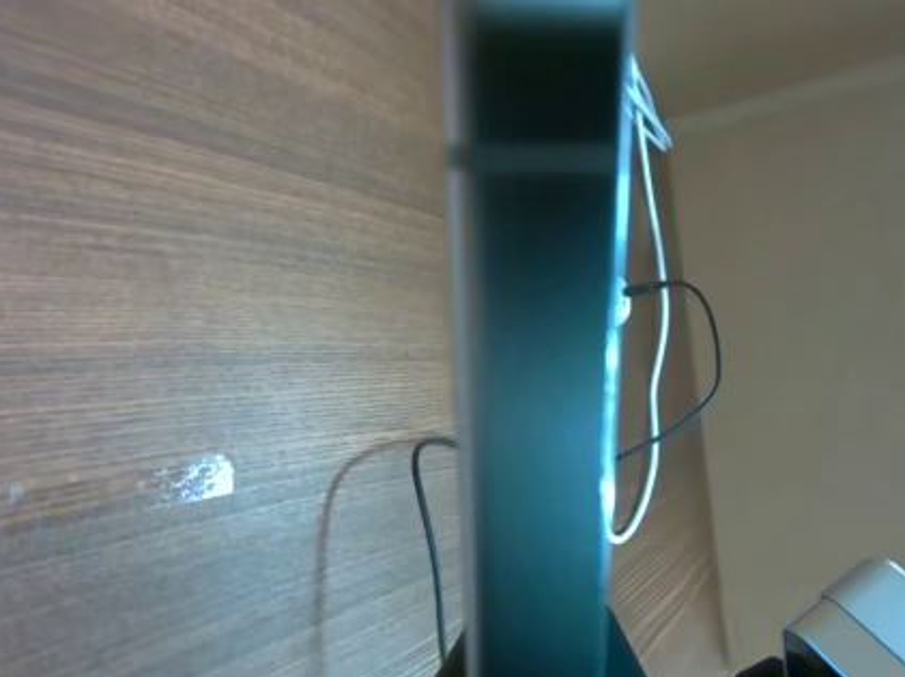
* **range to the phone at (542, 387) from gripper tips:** 6 centimetres.
